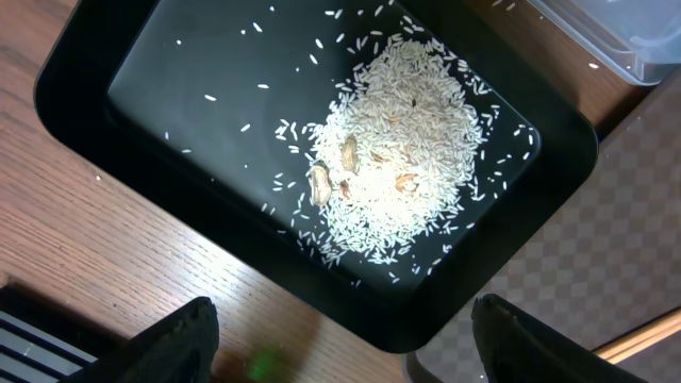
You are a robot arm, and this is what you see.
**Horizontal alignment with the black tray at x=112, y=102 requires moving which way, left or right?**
left

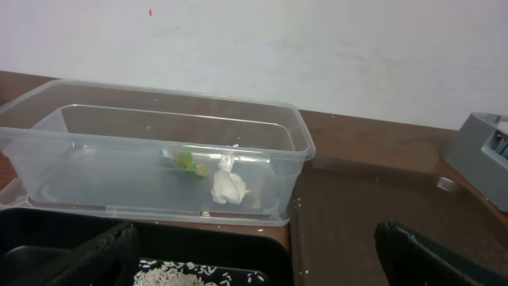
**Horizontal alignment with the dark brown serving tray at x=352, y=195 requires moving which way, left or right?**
right

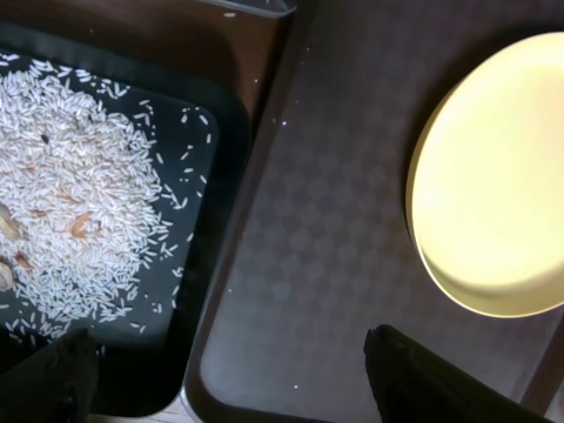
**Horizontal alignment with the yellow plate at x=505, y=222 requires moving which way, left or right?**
right

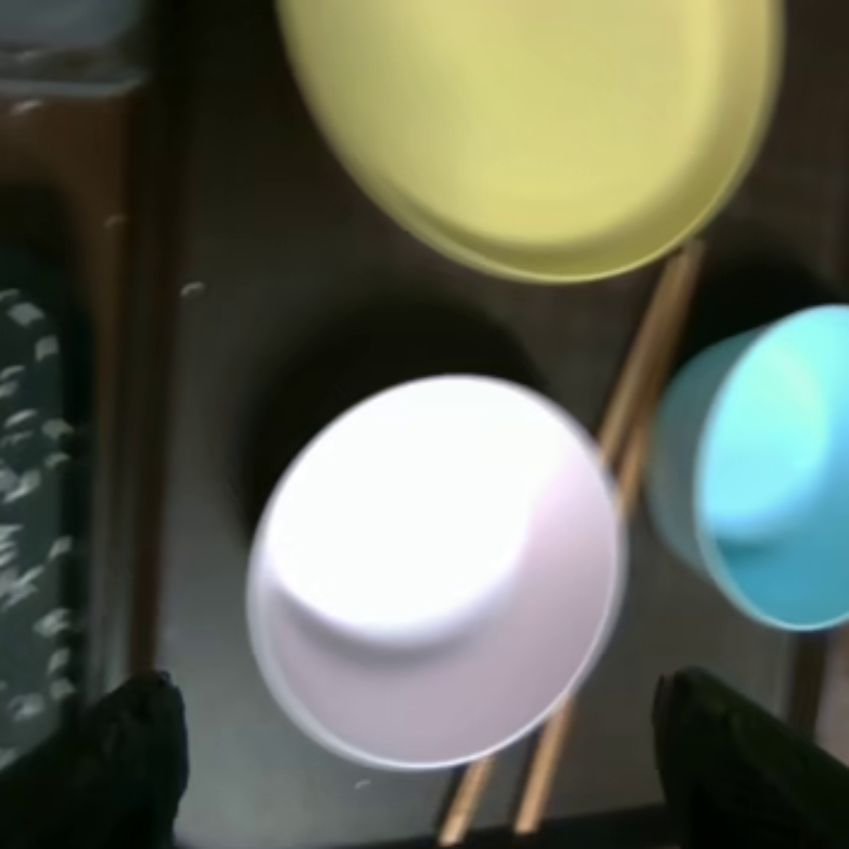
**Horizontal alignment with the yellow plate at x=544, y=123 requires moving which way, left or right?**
right

